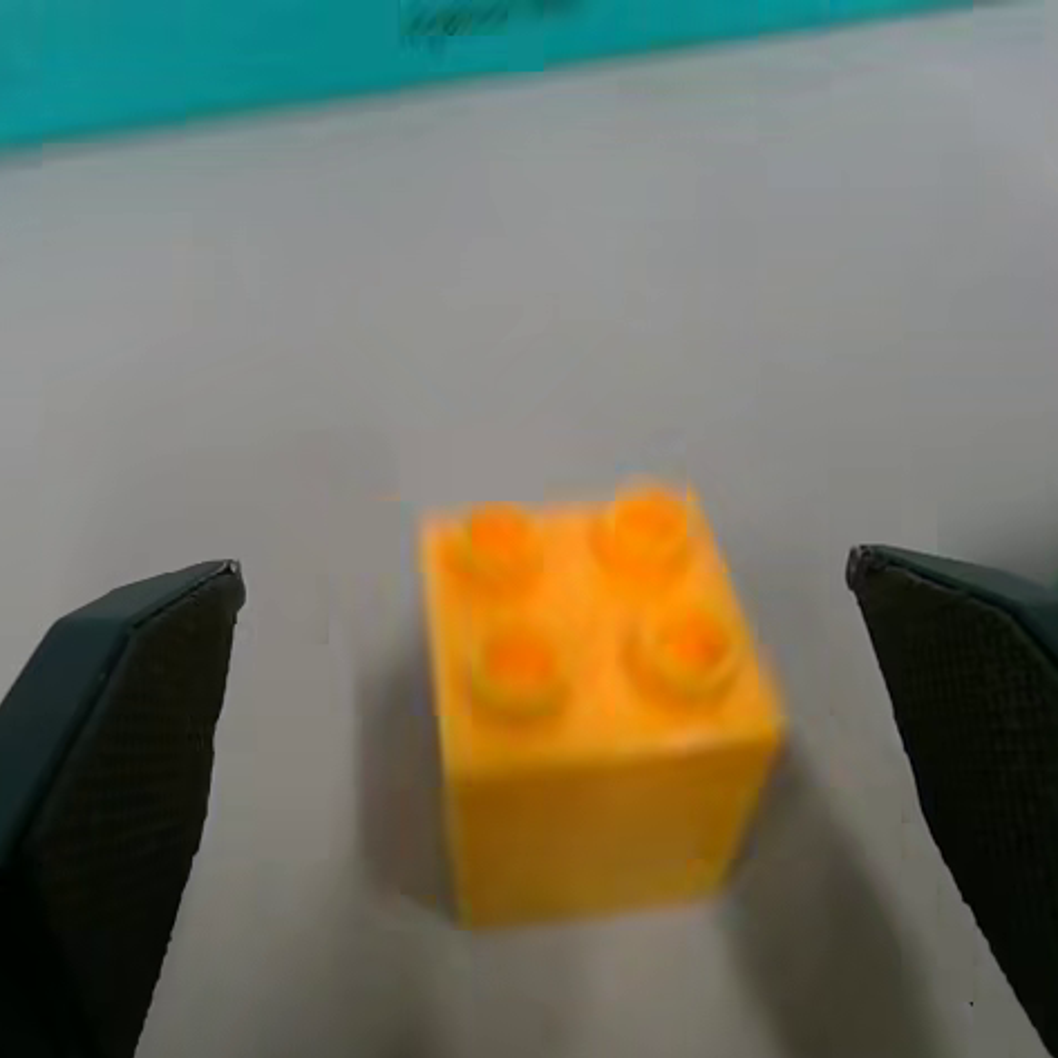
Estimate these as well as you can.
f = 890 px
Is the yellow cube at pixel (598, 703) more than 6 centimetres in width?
no
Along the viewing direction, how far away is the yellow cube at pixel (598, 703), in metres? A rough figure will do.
0.09 metres, roughly.
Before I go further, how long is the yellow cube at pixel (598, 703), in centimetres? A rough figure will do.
Somewhere around 5 centimetres.
